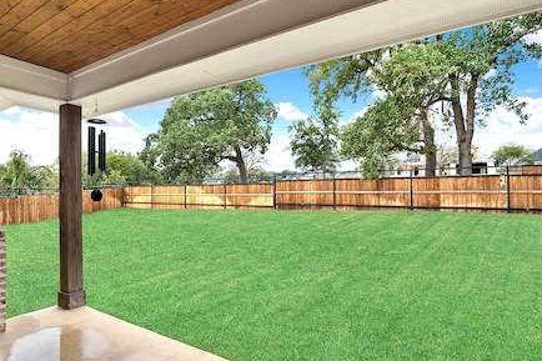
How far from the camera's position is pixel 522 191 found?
8.23m

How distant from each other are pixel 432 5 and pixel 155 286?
4.16 m

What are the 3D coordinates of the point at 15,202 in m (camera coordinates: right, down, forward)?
(-6.67, 0.59, 8.82)

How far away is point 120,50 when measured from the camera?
3.02 metres

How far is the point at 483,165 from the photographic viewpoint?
860 cm

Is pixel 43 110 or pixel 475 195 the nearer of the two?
pixel 43 110

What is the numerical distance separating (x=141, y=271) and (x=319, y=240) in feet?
11.0

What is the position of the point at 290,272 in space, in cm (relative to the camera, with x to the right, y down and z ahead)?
(24, 130, 528)

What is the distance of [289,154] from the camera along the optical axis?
1384cm

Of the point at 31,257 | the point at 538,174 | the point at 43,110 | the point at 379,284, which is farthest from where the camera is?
the point at 538,174

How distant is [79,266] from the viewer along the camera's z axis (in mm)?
3693

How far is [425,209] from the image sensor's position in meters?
9.59

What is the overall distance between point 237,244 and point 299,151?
6.95 metres

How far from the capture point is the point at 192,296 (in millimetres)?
4285

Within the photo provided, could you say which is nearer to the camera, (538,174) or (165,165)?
(538,174)

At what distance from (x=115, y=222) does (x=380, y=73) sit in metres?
8.11

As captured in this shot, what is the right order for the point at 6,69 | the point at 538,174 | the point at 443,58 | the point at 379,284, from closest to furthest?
1. the point at 6,69
2. the point at 379,284
3. the point at 538,174
4. the point at 443,58

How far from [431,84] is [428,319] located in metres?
7.74

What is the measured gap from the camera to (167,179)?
52.8ft

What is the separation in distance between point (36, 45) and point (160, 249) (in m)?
4.47

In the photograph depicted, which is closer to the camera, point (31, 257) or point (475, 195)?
point (31, 257)

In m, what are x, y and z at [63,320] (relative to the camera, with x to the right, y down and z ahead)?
(-1.99, 1.34, 3.30)

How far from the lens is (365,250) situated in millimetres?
6275
